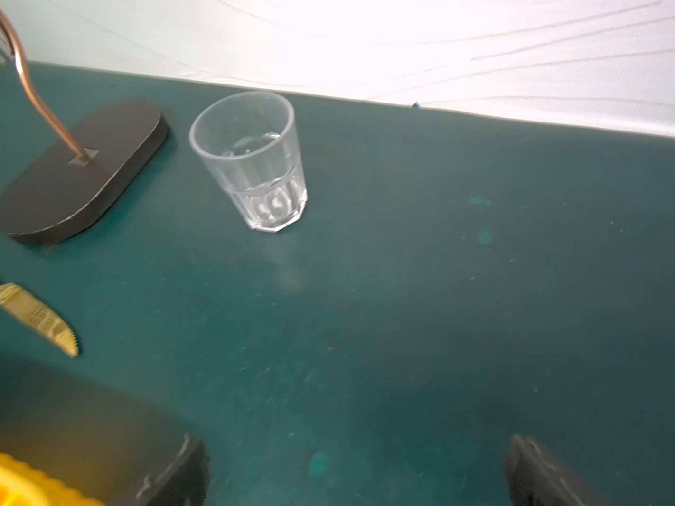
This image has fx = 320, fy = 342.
Prompt: Is the gold knife right of the gripper or left of it?
Response: left

Prompt: Estimate how much forward motion is left before the fingertips draw even with the gold knife.
Response: 188 mm

